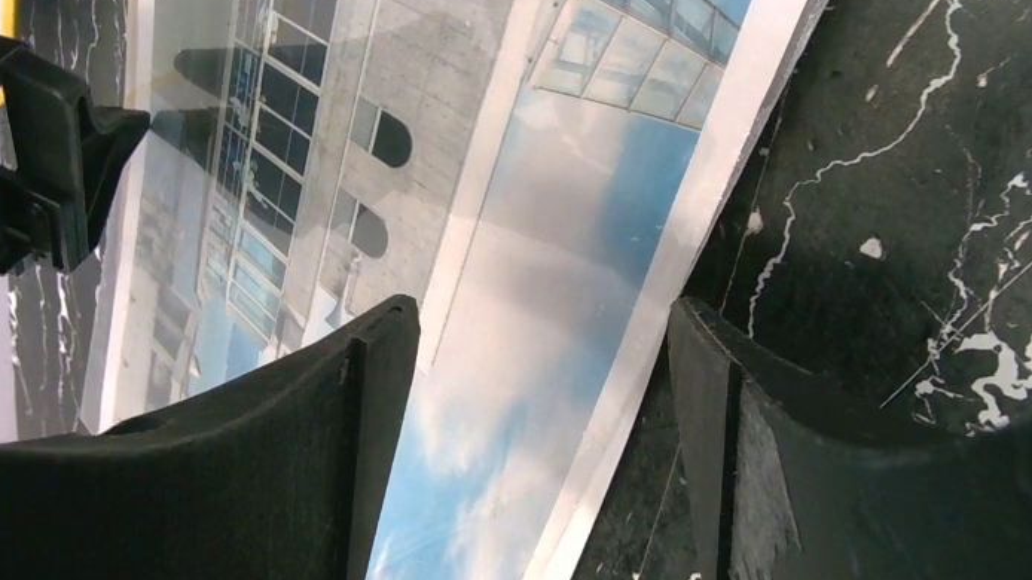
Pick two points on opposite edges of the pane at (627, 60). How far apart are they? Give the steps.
Actual span: about 2.1 cm
Edges: (607, 101), (645, 27)
Apparent span = sqrt((645 - 607)^2 + (101 - 27)^2) = 83 px
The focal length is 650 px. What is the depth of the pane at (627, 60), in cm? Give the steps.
Depth = focal length * actual span / apparent span = 650 * 2.1 / 83 = 16.4 cm
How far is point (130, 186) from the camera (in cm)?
33.2
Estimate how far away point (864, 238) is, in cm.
14.2
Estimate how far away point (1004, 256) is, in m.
0.128
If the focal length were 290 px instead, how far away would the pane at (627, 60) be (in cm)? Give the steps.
Depth = focal length * actual span / apparent span = 290 * 2.1 / 83 = 7.3 cm
